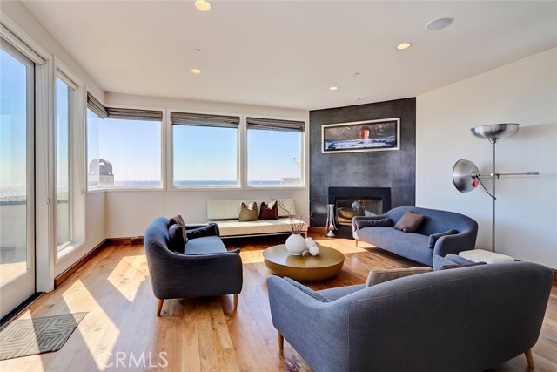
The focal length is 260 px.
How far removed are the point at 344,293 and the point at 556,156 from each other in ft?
11.2

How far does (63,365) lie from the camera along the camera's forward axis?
1764 millimetres

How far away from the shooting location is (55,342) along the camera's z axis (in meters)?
2.00

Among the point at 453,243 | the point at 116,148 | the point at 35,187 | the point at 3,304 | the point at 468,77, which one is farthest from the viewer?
the point at 116,148

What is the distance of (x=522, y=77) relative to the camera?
11.5 ft

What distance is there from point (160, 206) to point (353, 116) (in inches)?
173

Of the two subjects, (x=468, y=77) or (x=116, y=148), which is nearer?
(x=468, y=77)

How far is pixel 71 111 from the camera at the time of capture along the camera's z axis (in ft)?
11.8

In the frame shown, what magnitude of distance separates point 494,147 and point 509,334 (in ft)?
10.3

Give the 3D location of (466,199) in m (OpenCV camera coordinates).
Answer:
(3.02, 0.21, 4.23)

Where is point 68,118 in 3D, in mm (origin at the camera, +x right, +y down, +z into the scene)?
(-2846, -908, 3559)

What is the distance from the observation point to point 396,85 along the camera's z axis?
443 centimetres

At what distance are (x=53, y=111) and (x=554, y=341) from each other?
16.8 feet

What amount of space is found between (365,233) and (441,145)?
2039mm

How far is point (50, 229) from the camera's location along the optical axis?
2814mm

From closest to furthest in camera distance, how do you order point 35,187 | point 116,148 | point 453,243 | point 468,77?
point 35,187, point 453,243, point 468,77, point 116,148

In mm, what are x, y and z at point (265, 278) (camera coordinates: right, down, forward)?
(-173, 1181, 3365)

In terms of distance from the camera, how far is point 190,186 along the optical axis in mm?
5344

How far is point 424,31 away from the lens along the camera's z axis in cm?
277

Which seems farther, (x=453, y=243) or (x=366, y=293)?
(x=453, y=243)

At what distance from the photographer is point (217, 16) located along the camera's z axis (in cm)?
253

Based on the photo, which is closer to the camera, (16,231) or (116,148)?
(16,231)

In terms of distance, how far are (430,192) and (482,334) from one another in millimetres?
3854
